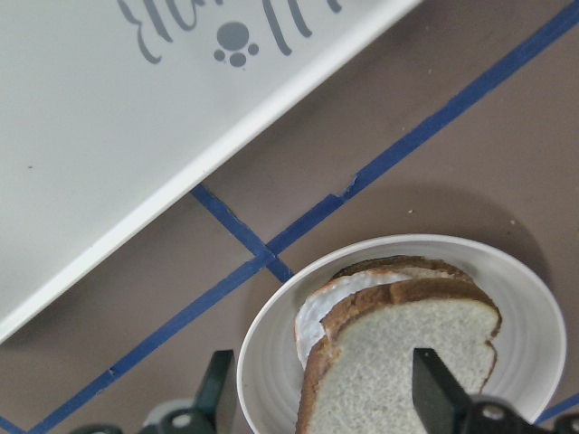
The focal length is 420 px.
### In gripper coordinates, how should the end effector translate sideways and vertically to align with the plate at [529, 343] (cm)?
right 13.7 cm, down 3.2 cm

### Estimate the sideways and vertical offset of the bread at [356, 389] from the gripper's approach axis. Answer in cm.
right 2.4 cm, down 4.5 cm

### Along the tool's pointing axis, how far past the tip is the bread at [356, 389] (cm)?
around 6.6 cm

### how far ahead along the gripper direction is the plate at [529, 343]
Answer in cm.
around 10.0 cm

